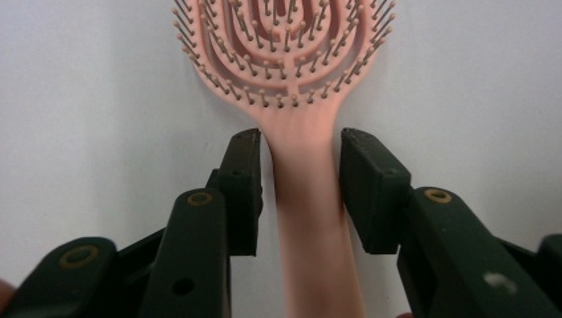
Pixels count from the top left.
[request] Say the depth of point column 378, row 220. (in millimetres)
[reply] 75 millimetres
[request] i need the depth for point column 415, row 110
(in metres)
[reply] 0.115 metres
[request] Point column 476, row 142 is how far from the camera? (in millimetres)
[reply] 114 millimetres
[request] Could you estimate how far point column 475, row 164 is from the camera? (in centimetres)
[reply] 11.4 centimetres
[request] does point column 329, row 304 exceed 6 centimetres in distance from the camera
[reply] Yep
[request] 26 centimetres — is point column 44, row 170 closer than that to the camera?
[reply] Yep
